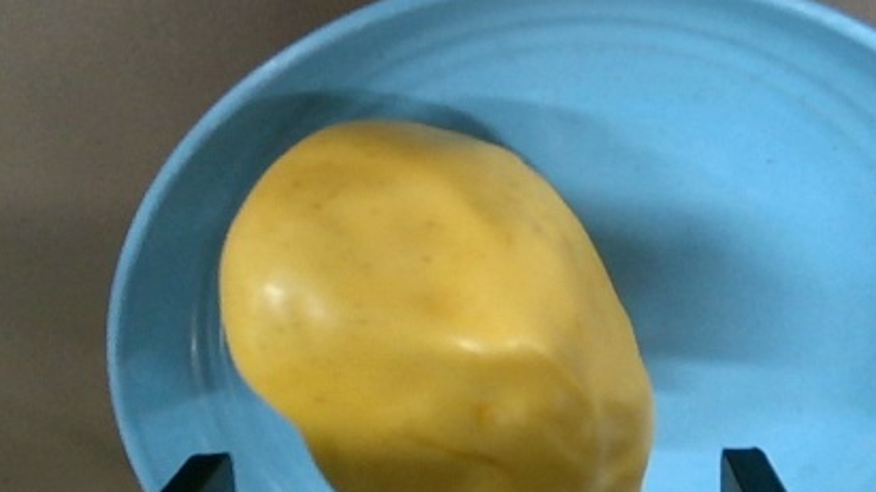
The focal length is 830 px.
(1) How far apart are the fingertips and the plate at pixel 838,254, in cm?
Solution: Approximately 8.5 centimetres.
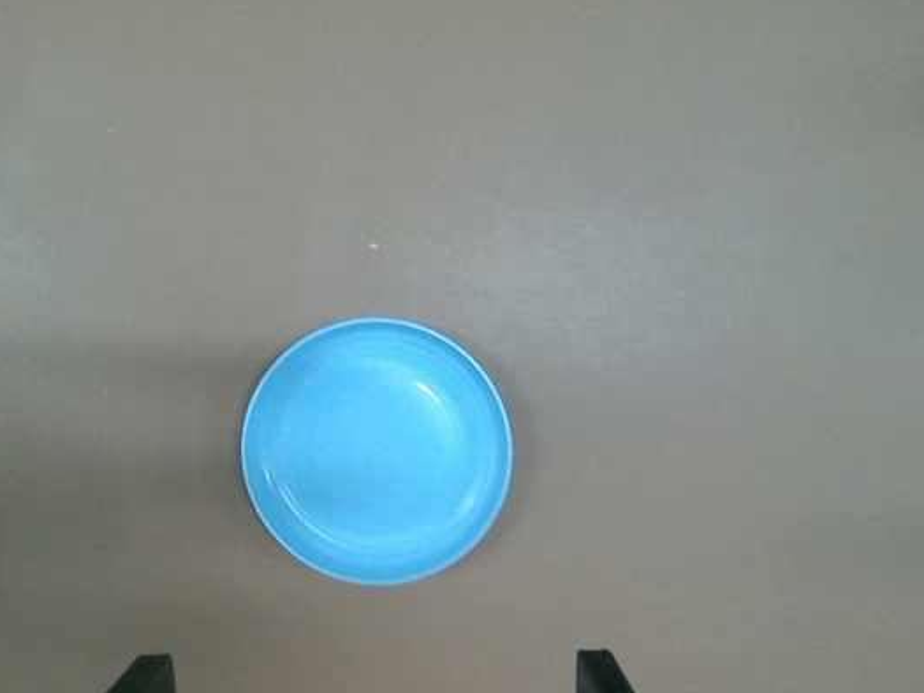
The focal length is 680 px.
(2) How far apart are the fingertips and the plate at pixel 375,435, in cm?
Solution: Approximately 34.9 centimetres.
